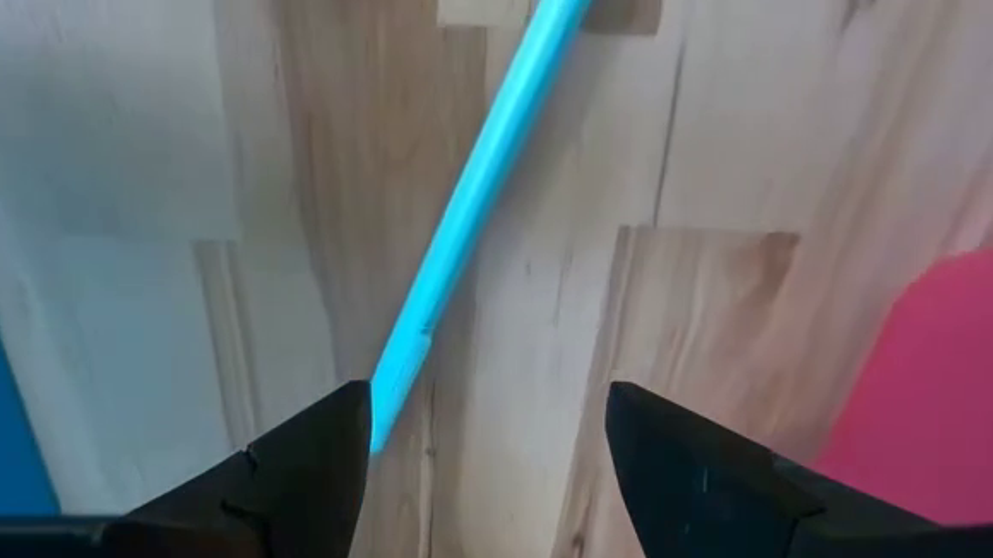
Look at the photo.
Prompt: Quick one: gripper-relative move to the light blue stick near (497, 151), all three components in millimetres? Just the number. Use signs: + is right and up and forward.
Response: 0, 48, 24

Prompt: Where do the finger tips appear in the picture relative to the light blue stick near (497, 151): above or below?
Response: below

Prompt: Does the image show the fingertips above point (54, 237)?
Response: no

